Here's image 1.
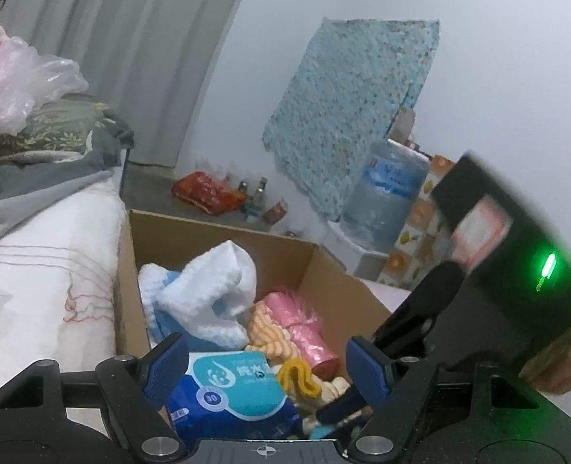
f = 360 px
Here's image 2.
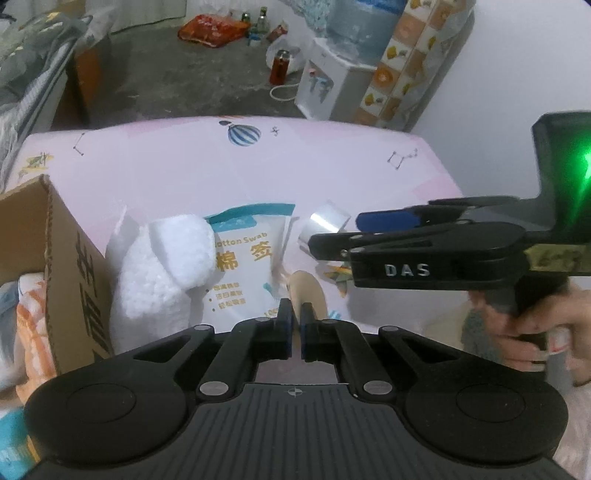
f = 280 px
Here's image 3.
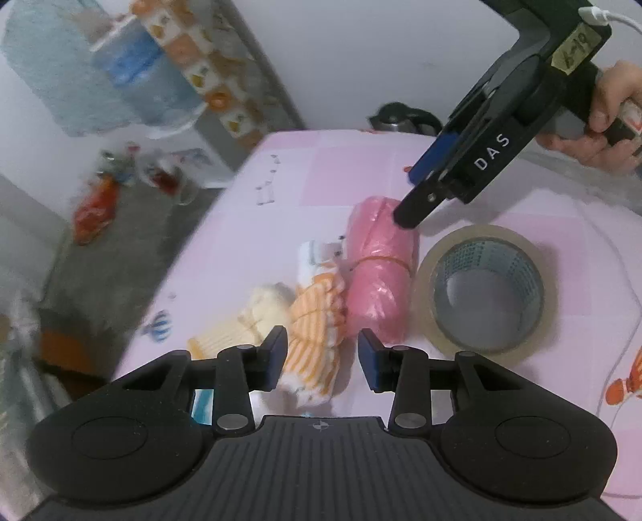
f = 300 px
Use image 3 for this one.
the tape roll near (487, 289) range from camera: 21.3 cm
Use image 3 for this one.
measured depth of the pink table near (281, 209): 32.4 cm
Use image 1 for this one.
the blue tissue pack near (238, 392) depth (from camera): 22.2 cm
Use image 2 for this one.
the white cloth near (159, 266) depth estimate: 15.5 cm
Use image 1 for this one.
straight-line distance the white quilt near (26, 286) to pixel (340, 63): 216.3 cm
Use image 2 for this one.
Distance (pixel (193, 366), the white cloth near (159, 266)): 10.1 cm
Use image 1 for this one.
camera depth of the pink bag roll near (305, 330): 35.7 cm
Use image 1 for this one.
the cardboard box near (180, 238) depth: 33.1 cm
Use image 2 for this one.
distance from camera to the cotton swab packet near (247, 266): 20.6 cm
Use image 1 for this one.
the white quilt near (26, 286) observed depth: 21.7 cm
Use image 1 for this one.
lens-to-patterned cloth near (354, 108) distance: 185.6 cm
